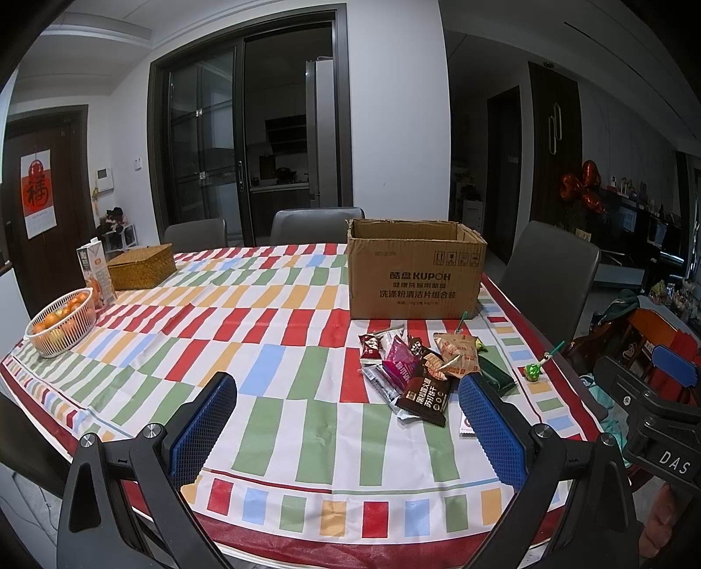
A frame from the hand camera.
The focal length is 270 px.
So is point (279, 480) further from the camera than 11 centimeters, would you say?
yes
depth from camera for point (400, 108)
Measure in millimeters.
approx. 1248 millimeters
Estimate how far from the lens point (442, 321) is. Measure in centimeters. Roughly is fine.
approx. 46 centimeters
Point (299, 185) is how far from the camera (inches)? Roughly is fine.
approx. 129 inches
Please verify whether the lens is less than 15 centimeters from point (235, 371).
no
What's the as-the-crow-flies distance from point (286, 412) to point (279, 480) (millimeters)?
approx. 94 millimeters
